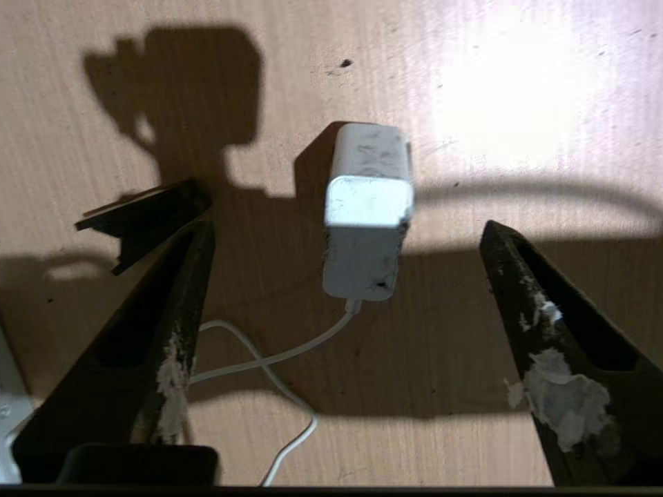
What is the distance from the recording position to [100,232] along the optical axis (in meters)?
0.237

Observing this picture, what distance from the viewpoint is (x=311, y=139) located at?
0.710ft

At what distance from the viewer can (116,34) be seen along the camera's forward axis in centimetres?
21.2

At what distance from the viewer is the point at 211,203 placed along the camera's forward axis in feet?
0.758

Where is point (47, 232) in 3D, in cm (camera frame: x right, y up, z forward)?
(-16.2, 0.9, 24.8)

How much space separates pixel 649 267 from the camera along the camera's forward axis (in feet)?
0.712

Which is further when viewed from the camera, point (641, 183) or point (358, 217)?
point (641, 183)

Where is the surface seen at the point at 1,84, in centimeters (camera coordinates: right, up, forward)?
(-17.1, 8.5, 22.4)

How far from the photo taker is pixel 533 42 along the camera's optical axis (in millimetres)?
194

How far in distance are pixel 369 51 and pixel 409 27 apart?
0.063ft

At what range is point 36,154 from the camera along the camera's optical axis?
9.20 inches

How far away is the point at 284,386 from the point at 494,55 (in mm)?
200

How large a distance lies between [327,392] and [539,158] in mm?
165

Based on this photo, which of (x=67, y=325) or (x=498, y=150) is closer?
(x=498, y=150)

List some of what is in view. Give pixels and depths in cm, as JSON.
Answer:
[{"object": "white adapter", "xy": [367, 213], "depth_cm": 16.0}]

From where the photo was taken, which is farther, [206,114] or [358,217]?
[206,114]

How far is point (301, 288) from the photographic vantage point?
24.1 centimetres

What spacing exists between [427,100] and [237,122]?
9.0 cm
